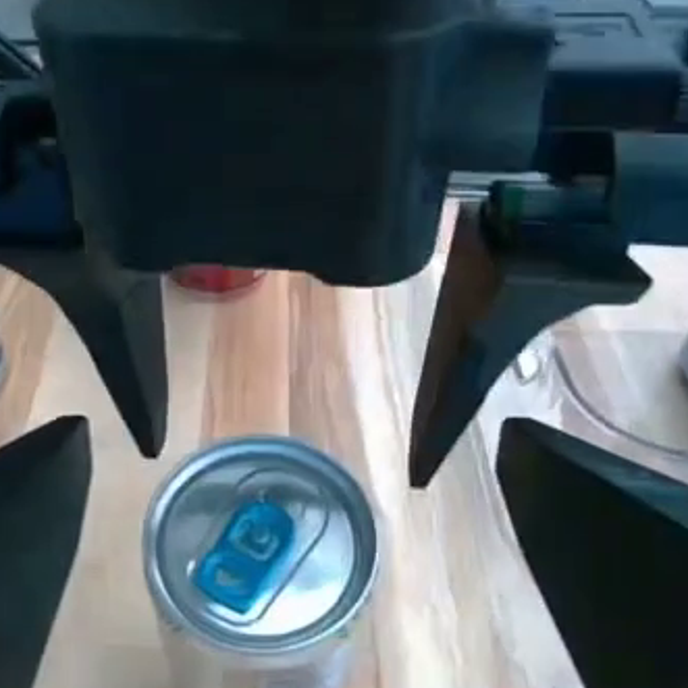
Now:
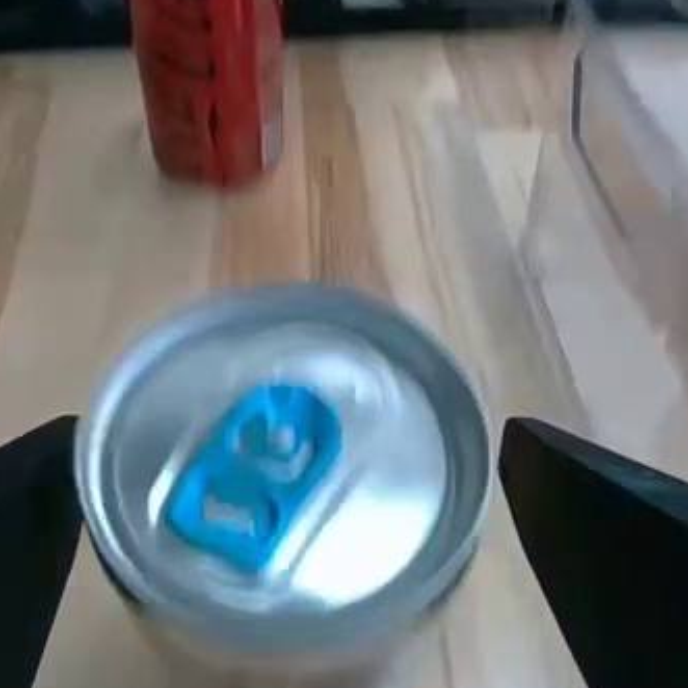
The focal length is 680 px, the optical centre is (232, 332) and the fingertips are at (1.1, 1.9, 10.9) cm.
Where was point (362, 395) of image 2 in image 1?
[309, 513]
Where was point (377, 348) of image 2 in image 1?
[330, 487]
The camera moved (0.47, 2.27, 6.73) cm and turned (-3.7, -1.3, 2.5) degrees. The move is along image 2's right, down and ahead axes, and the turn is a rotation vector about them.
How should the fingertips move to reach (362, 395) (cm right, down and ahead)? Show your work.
Same point in image 1: (309, 513)
Lens distortion: small
Without the rotation = (309, 513) rotated by (3.7, 1.3, -2.5) degrees = (330, 463)
Disparity in y = 463 − 395 = 68 px
Pixels from centre = 463 − 332 = 131 px
Depth = (focal length × move down − pixels from centre × move ahead) / disparity = (680 × 2.27 − 131 × 6.73) / 68 = (1543.6 − 881.63) / 68 = 661.97 / 68 = 9.7 cm
Right of the camera = (x − centre x) × depth / focal length = (362 − 232) × 9.7 / 680 = 1.9 cm
Down from the camera = (y − centre y) × depth / focal length = (395 − 332) × 9.7 / 680 = 0.9 cm
From the fingertips = (right, down, depth) − fingertips = (1.9, 0.9, 9.7) − (1.1, 1.9, 10.9) = (0.8, -1.0, -1.2) cm
Between the fingers? maybe
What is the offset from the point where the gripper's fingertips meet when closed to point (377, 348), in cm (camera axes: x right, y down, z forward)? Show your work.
Same point in image 1: (330, 487)
Lens distortion: small
Without the rotation = (330, 487) rotated by (3.7, 1.3, -2.5) degrees = (350, 437)
Disparity in y = 437 − 348 = 89 px
Pixels from centre = 437 − 332 = 105 px
Depth = (focal length × move down − pixels from centre × move ahead) / disparity = (680 × 2.27 − 105 × 6.73) / 89 = (1543.6 − 706.65) / 89 = 836.95 / 89 = 9.4 cm
Right of the camera = (x − centre x) × depth / focal length = (377 − 232) × 9.4 / 680 = 2.0 cm
Down from the camera = (y − centre y) × depth / focal length = (348 − 332) × 9.4 / 680 = 0.2 cm
From the fingertips = (right, down, depth) − fingertips = (2.0, 0.2, 9.4) − (1.1, 1.9, 10.9) = (0.9, -1.7, -1.5) cm
Between the fingers? no
